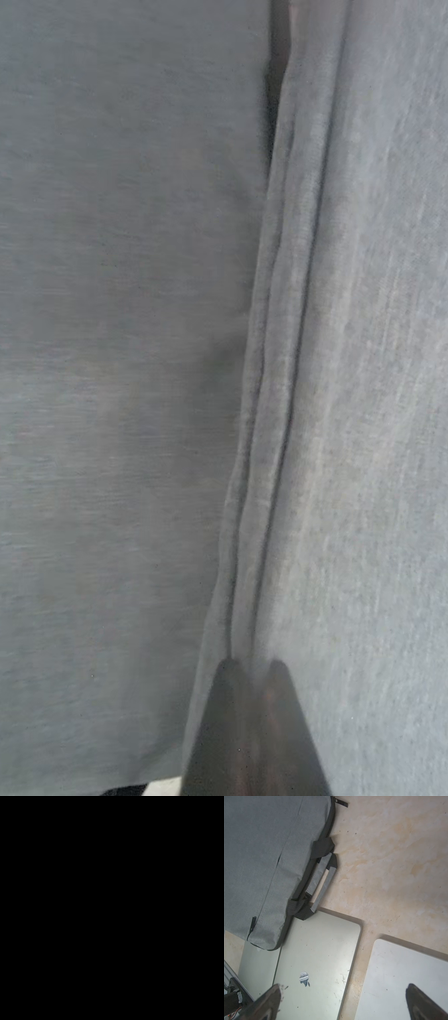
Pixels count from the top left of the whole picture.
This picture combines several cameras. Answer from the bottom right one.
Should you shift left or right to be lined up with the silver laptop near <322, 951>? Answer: left
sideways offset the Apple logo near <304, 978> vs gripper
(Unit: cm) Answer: left 9.4 cm
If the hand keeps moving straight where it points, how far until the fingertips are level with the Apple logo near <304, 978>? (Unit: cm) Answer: 13.7 cm
